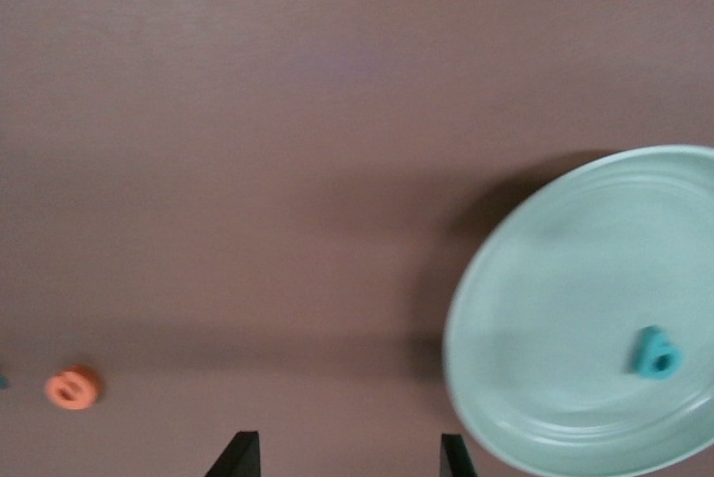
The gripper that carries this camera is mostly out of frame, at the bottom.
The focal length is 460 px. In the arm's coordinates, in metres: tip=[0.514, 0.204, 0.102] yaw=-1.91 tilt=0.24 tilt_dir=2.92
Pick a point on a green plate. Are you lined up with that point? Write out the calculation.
Green plate: pixel (570, 274)
Spot straight below the gripper: (356, 325)
Error right in the image: about 0.119 m
Error up in the image: about 0.030 m
Image right, in the arm's axes = (cos(yaw), sin(yaw)) = (cos(-1.91), sin(-1.91)) = (-0.333, -0.943)
Image up, in the arm's axes = (-sin(yaw), cos(yaw)) = (0.943, -0.333)
Move = error right * image right + error up * image up = 0.119 * (-0.333, -0.943) + 0.030 * (0.943, -0.333) = (-0.011, -0.122) m
Goal = tip + move = (0.514, 0.204) + (-0.011, -0.122) = (0.503, 0.082) m
Distance to move = sqrt((-0.011)^2 + (-0.122)^2) = 0.122 m
Lined up (within 0.02 m)? 0.122 >= 0.02, so no
